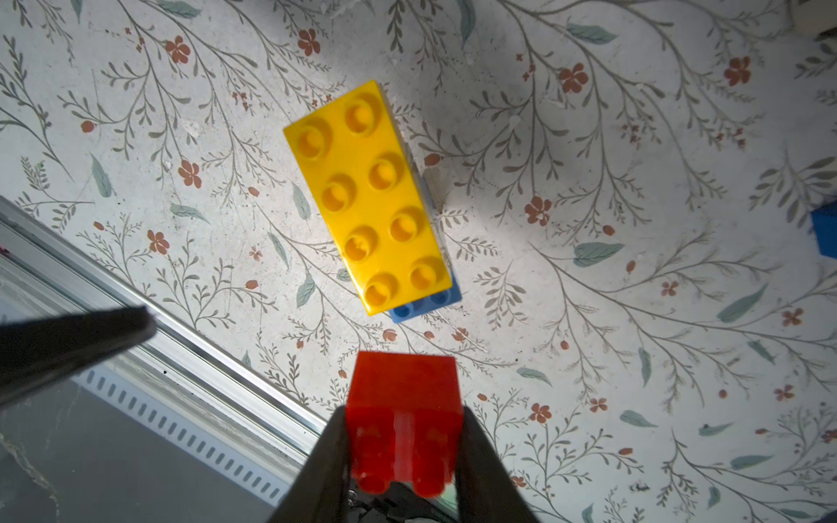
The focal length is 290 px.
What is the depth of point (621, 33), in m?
0.17
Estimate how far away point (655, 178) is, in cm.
18.9
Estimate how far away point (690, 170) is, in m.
0.19
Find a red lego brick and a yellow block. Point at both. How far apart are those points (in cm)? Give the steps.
Red lego brick: pixel (405, 400), depth ≈ 8.3 cm
Yellow block: pixel (344, 140), depth ≈ 8.7 cm
Offset across the image ≈ 7.2 cm
Depth offset = 8.7 − 8.3 = 0.4 cm
Straight-line distance = √(offset across the image² + depth offset²) = √(7.2² + 0.4²) = 7.2 cm
